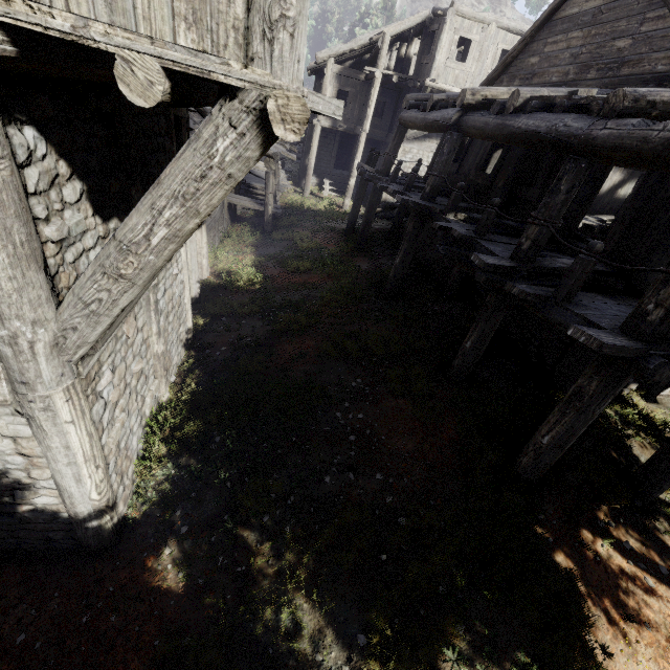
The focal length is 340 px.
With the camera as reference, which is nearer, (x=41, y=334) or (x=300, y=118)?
(x=300, y=118)

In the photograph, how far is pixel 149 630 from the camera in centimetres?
421

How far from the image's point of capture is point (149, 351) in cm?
604

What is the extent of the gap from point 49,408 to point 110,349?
123 centimetres

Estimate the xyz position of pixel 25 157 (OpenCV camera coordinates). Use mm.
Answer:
(-2644, -1517, 2863)

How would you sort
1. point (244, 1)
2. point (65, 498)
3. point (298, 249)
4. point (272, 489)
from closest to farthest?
point (244, 1), point (65, 498), point (272, 489), point (298, 249)

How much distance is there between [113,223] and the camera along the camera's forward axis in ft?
14.6

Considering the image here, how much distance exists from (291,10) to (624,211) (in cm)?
732

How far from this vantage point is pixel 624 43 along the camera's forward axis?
23.2ft

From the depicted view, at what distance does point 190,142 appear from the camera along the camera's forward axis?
2574 millimetres

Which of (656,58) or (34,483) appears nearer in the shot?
(34,483)

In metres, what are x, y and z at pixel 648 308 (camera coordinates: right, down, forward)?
(3.71, -0.32, 3.96)

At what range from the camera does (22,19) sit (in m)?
2.02

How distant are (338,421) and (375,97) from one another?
1960cm

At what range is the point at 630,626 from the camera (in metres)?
4.41

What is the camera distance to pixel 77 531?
460 cm

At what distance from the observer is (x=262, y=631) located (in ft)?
13.6

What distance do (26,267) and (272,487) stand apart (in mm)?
4358

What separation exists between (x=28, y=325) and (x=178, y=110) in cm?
607

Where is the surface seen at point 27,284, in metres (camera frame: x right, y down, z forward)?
(-2.62, -0.43, 2.86)

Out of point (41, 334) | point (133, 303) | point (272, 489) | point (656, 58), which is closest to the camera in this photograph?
point (41, 334)

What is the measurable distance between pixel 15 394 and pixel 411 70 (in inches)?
1180

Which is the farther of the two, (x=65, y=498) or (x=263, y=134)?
(x=65, y=498)
